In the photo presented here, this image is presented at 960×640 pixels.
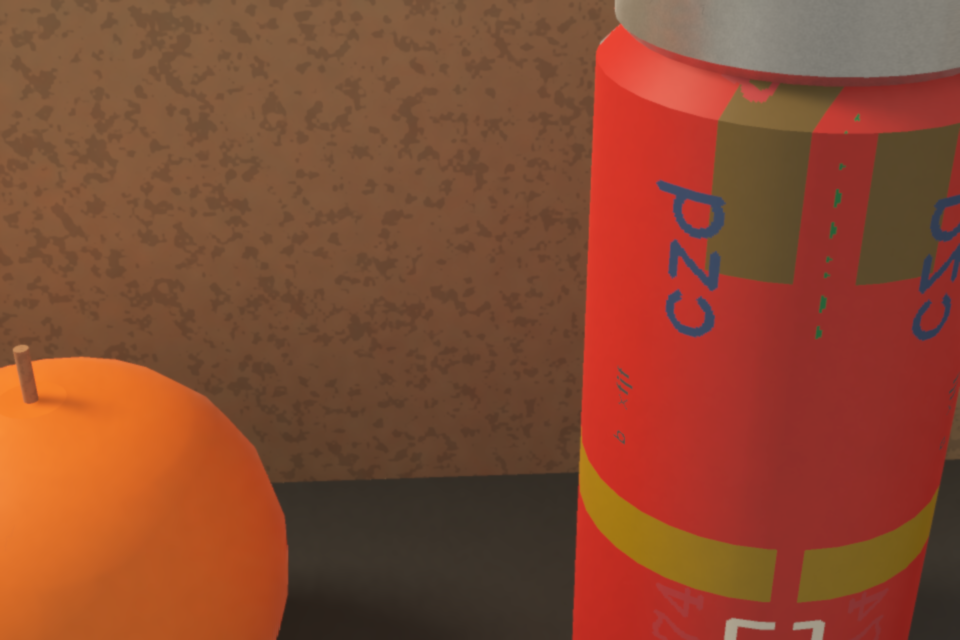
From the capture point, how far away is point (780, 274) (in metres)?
0.187

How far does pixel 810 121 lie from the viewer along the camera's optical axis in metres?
0.176

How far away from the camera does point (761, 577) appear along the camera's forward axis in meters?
0.213

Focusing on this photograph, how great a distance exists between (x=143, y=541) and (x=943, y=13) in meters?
0.144

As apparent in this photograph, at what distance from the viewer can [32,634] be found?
202 millimetres

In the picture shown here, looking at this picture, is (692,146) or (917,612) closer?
(692,146)

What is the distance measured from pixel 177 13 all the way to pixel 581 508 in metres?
0.131

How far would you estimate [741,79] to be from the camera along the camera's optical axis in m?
0.180

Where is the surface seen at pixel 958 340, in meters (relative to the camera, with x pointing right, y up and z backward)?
(0.075, -0.003, -0.204)

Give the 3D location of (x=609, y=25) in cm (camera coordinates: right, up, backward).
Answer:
(2.7, 6.2, -27.6)

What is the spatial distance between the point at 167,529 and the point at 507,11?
0.129 metres

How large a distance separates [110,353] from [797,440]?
175mm

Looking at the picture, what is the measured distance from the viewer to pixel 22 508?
0.206 m

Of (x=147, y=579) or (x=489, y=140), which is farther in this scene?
(x=489, y=140)

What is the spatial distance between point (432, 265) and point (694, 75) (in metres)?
0.126

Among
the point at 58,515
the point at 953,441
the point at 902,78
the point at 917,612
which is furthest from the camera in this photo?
the point at 953,441

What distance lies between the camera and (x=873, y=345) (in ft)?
0.631

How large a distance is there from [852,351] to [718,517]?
0.119 ft

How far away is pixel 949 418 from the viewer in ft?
0.704

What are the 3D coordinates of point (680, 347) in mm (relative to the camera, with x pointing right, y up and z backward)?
(31, -4, -199)

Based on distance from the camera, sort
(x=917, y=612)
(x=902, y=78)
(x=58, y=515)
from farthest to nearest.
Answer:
(x=917, y=612), (x=58, y=515), (x=902, y=78)

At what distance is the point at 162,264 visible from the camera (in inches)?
11.73

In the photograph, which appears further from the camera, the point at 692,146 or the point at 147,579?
the point at 147,579
